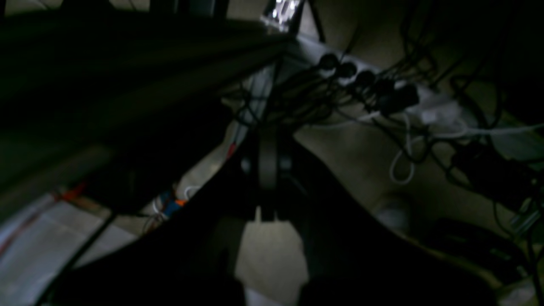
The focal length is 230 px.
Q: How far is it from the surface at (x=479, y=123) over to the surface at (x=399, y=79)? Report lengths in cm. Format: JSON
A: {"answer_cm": 17}
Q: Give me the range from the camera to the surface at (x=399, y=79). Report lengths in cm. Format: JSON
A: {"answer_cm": 42}
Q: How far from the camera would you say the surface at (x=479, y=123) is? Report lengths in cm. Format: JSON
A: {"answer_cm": 42}
